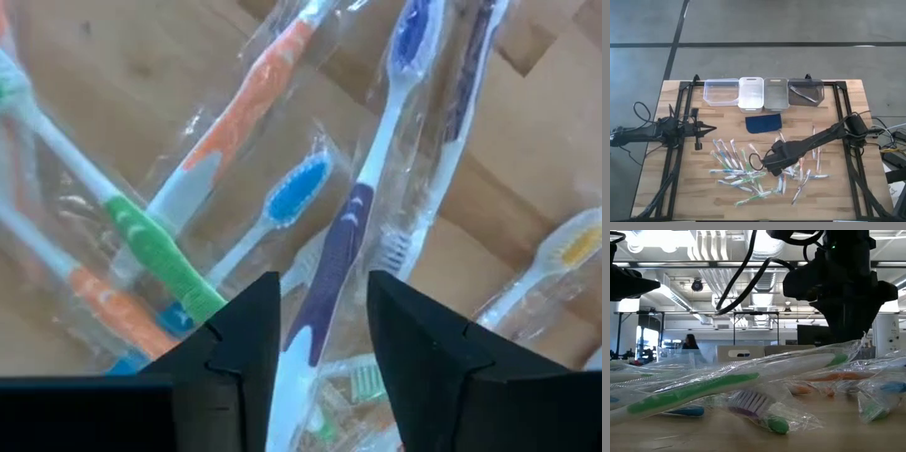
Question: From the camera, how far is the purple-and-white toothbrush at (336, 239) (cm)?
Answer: Roughly 13.6 cm from the viewpoint.

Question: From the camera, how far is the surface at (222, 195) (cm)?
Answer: Roughly 14.3 cm from the viewpoint.

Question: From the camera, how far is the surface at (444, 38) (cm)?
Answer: Roughly 13.9 cm from the viewpoint.

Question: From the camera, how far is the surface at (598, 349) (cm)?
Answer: Roughly 18.5 cm from the viewpoint.

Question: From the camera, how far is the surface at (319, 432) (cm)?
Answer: Roughly 17.4 cm from the viewpoint.

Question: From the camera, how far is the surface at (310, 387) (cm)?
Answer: Roughly 14.4 cm from the viewpoint.

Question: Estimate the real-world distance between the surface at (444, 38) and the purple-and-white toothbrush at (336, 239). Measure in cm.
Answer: Around 7.8 cm, point to point.

